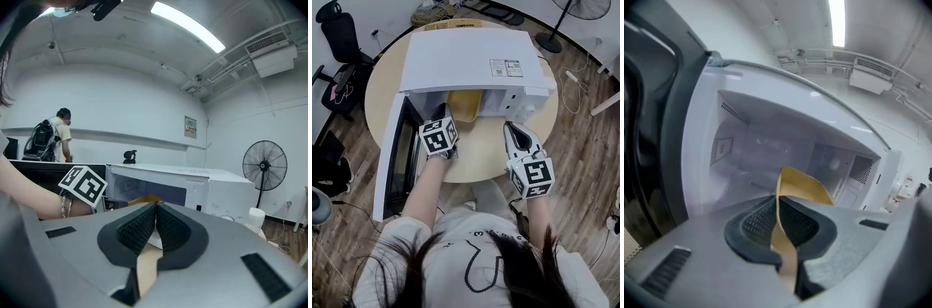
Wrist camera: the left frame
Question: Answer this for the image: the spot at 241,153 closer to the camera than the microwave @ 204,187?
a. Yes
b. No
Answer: b

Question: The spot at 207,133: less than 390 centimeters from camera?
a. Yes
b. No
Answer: a

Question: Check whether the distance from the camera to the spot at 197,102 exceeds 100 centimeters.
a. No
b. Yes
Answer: b

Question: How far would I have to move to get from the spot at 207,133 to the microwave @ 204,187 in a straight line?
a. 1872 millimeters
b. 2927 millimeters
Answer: b

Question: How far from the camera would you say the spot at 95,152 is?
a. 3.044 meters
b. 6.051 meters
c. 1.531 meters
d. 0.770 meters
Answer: c

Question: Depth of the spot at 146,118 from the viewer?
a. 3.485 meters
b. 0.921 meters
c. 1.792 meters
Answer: c

